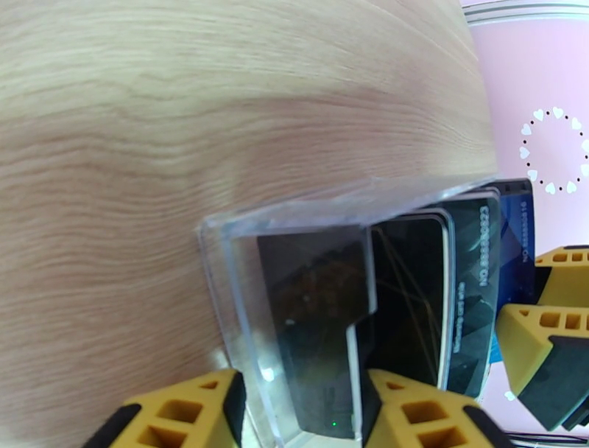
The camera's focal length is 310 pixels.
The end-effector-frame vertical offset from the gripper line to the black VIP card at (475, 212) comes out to 5.0 centimeters up.
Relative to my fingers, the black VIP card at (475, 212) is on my right.
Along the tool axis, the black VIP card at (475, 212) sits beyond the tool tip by 2.1 centimeters.
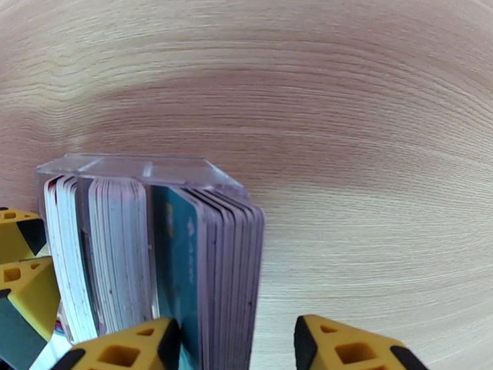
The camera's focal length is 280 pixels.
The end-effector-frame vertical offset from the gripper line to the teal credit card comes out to 3.6 centimeters up.
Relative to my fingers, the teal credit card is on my left.
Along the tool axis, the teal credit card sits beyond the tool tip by 0.8 centimeters.
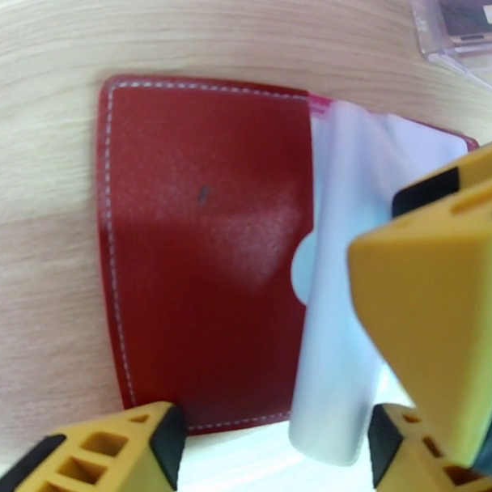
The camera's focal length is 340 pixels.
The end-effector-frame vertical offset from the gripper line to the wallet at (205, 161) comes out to 6.6 centimeters up.
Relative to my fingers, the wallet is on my left.
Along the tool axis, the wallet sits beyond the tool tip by 2.7 centimeters.
